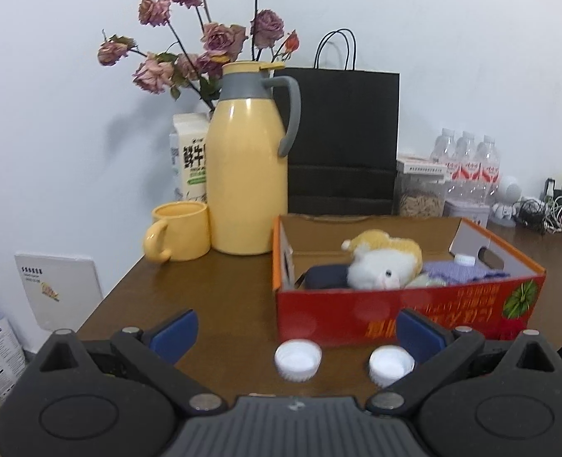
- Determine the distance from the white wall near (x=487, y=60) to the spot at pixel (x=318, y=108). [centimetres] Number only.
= 51.0
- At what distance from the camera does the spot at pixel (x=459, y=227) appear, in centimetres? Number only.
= 48.6
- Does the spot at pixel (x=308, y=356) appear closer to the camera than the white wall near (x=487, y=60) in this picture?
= Yes
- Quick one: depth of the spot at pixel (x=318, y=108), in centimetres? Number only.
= 58.2
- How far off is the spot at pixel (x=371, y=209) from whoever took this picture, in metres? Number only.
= 0.626
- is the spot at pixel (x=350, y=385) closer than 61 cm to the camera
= Yes
